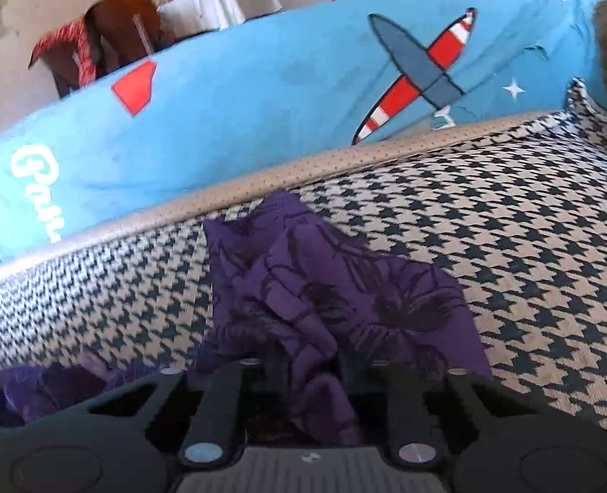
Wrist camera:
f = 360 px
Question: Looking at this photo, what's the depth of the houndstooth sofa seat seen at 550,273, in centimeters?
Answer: 19.6 centimeters

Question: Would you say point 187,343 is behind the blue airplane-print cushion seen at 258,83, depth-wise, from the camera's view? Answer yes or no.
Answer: no

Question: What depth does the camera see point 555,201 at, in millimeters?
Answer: 242 millimeters

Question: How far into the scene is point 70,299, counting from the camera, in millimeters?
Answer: 309 millimeters

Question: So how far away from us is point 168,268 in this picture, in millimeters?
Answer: 305 millimeters

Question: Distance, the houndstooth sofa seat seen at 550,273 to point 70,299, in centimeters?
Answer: 41.1 centimeters

